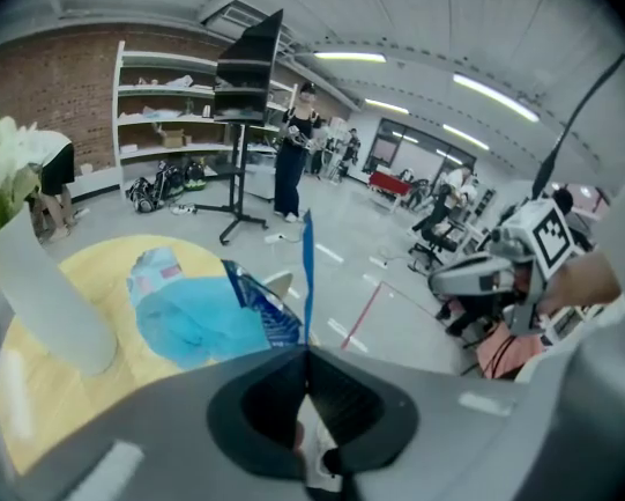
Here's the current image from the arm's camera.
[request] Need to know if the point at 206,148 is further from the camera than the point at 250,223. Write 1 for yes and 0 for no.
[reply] 1
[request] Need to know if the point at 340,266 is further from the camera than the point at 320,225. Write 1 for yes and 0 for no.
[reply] 0
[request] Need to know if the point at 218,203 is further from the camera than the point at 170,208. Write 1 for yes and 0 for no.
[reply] 1
